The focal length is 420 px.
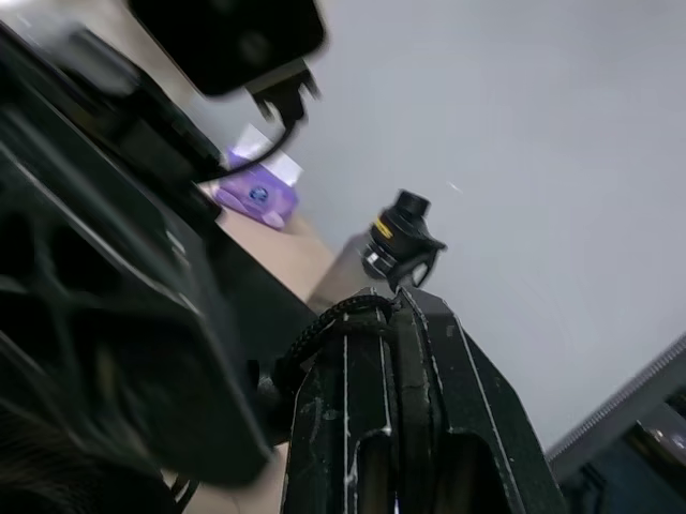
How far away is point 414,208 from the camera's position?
0.448m

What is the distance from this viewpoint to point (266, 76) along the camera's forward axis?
13.1cm

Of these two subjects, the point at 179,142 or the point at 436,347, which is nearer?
the point at 436,347

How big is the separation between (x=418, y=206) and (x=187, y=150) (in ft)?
1.186

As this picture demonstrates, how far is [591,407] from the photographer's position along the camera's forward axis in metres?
0.693

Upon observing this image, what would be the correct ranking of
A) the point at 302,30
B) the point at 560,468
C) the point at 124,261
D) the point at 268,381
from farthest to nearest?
the point at 560,468 > the point at 302,30 > the point at 268,381 > the point at 124,261

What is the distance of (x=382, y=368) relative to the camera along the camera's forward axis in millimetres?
66

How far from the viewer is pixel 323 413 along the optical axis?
6.1cm

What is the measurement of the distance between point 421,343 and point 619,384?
777 mm

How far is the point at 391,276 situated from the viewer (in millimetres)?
444

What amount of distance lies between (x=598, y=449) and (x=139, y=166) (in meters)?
0.828

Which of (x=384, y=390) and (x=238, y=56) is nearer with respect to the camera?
(x=384, y=390)

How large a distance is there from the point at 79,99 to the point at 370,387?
3.44 inches

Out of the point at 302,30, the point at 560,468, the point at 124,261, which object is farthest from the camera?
the point at 560,468

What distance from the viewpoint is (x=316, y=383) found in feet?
0.214

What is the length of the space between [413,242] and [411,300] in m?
0.357

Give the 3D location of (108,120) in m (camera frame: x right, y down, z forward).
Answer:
(-0.054, -0.032, 0.096)

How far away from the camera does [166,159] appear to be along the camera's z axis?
0.110 m

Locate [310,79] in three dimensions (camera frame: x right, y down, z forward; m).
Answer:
(-0.009, -0.060, 0.139)

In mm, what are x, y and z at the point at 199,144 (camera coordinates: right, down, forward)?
(-37, -31, 113)

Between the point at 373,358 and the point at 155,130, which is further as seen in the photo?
the point at 155,130

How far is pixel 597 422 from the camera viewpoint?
2.238ft
